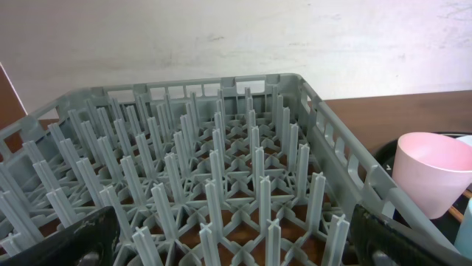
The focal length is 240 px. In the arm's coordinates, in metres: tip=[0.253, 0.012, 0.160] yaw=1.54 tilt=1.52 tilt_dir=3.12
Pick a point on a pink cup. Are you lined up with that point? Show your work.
Pink cup: pixel (433, 157)
Spot straight below the gripper: below the picture
Offset right in the picture ≈ 0.237 m
Offset up in the picture ≈ 0.177 m
Picture right, in the arm's axes = (cos(yaw), sin(yaw)) = (cos(1.54), sin(1.54)) = (0.031, 1.000)
Picture up, in the arm's axes = (-sin(yaw), cos(yaw)) = (-1.000, 0.031)
Move = offset right × picture right + offset up × picture up = 0.237 × (0.031, 1.000) + 0.177 × (-1.000, 0.031) = (-0.170, 0.242) m
New position = tip + move = (0.253, 0.012) + (-0.170, 0.242) = (0.083, 0.254) m
Length of the move = √((-0.170)² + 0.242²) = 0.296 m
Lined up (within 0.02 m)? 0.296 ≥ 0.02, so no
